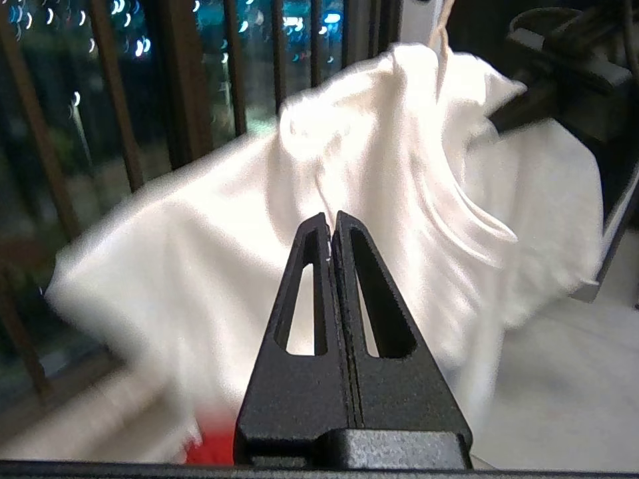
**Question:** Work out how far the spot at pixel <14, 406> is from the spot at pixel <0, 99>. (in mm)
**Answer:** roughly 494 mm

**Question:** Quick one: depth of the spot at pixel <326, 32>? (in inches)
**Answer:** I'd estimate 41.6 in.

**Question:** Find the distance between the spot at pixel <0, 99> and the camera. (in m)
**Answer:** 0.547 m or so.

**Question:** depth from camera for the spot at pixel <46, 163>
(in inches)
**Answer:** 23.9 in from the camera.

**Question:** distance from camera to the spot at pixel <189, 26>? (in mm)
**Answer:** Somewhere near 721 mm.

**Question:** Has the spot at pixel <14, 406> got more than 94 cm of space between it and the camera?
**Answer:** no

